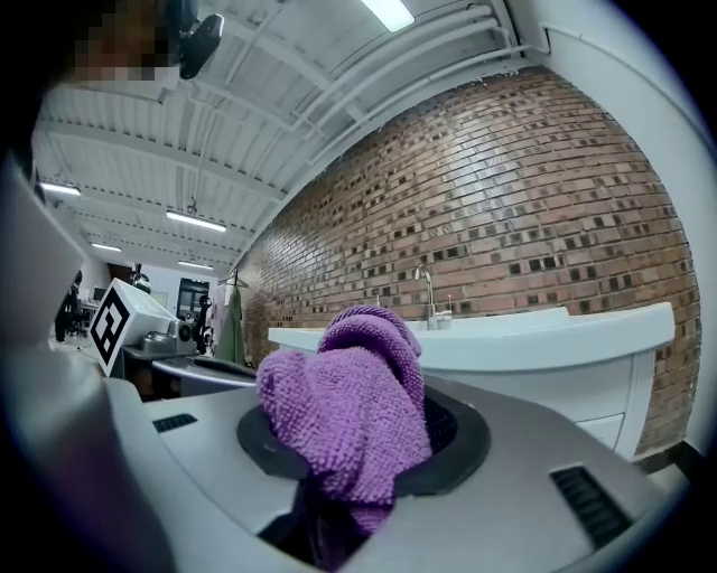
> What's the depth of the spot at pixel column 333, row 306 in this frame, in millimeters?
Roughly 1138 millimeters.
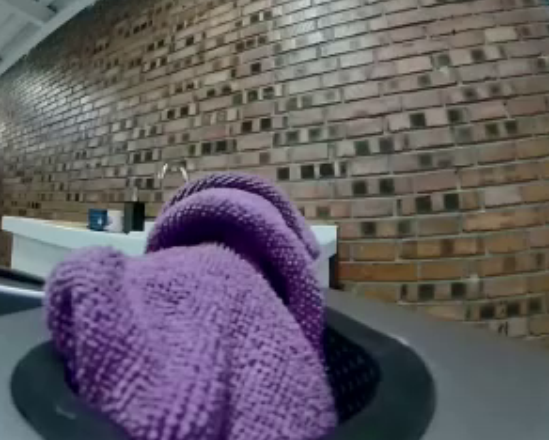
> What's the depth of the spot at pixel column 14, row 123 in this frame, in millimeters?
Roughly 1785 millimeters.
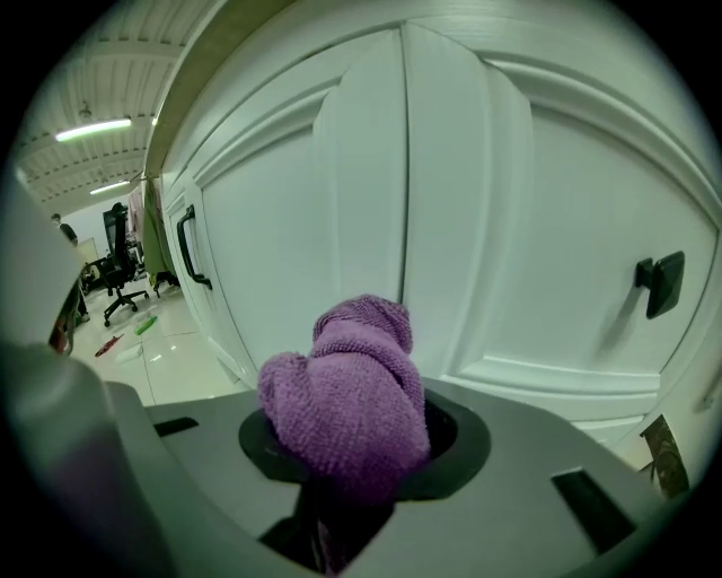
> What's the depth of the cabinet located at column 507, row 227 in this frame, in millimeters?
Roughly 51 millimeters.
